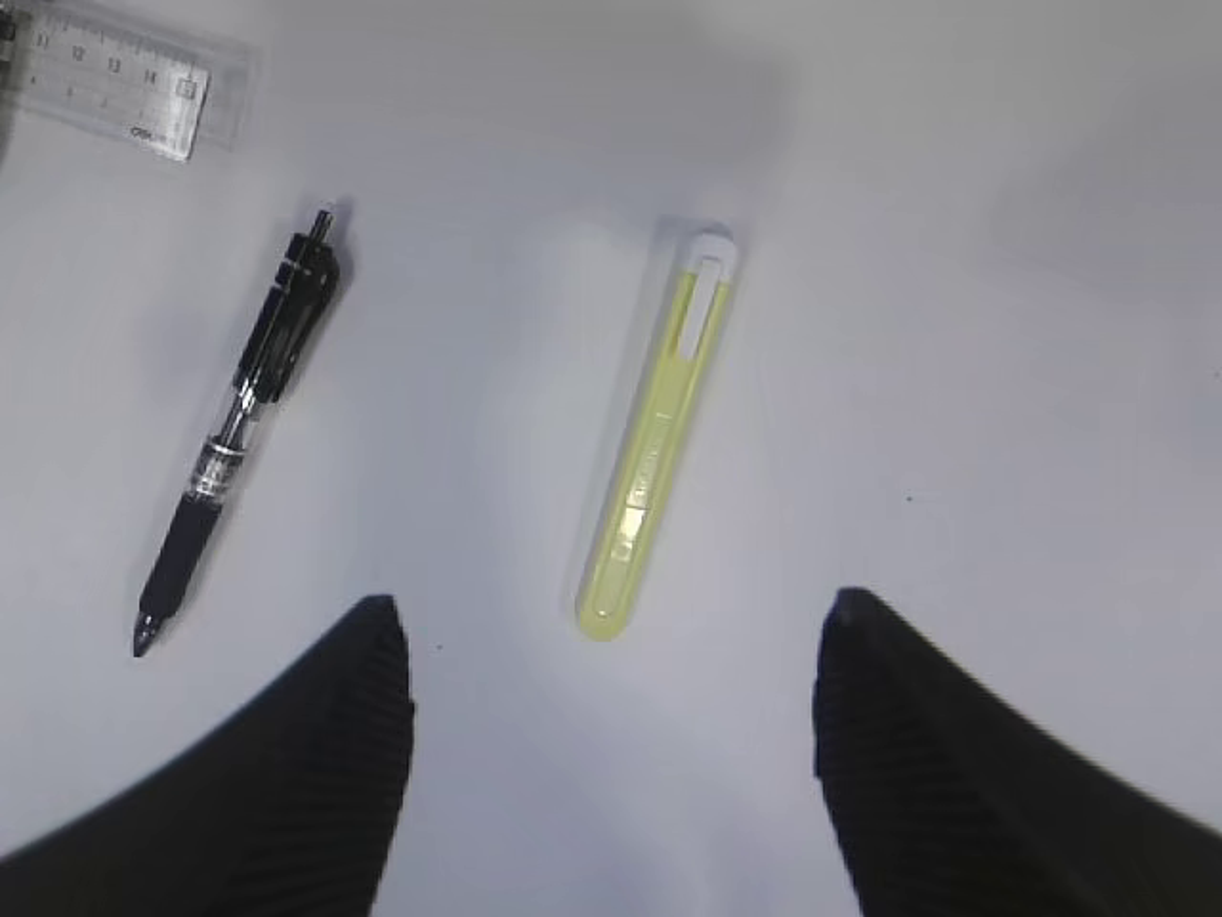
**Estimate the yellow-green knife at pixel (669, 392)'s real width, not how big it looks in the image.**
0.016 m

